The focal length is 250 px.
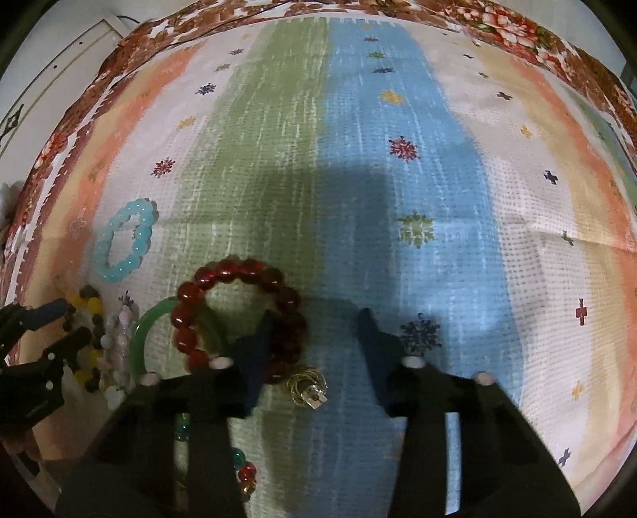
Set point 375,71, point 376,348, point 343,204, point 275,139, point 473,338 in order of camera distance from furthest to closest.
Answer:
point 375,71
point 275,139
point 343,204
point 473,338
point 376,348

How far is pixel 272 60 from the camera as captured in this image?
214mm

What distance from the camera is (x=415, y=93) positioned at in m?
0.17

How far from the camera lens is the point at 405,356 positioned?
8.0 centimetres

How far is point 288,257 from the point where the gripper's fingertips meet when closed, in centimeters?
4.1

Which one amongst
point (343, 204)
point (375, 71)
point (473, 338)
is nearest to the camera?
point (473, 338)

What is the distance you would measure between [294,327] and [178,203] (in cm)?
12.2

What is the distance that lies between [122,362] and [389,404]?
0.548ft

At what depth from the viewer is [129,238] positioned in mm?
148

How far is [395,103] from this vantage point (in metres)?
0.17

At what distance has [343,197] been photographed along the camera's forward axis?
0.14 meters

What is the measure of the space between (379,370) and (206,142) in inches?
7.92

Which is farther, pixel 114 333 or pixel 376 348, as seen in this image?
pixel 114 333

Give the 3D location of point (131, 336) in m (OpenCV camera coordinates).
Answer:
(-0.123, 0.052, 0.120)

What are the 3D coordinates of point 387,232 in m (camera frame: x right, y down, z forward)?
(0.038, -0.014, 0.131)

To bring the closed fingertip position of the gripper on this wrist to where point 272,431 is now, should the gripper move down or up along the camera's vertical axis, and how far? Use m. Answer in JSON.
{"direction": "down", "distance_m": 0.053}

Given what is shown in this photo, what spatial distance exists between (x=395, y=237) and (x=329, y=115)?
0.11 meters

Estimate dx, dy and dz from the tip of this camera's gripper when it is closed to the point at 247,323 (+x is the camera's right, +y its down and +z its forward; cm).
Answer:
(-3.8, -0.2, -0.7)

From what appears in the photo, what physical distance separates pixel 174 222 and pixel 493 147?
251mm

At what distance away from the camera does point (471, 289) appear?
0.11 m

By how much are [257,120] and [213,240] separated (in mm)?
110

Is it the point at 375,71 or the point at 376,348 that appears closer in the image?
the point at 376,348

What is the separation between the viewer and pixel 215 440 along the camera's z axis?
45mm

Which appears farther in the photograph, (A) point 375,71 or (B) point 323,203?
(A) point 375,71

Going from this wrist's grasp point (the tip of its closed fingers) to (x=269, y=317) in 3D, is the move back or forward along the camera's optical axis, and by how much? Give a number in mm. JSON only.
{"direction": "back", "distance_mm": 19}

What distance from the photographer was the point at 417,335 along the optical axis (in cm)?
11.1

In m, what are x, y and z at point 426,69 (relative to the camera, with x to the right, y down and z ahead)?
(0.119, -0.208, 0.190)
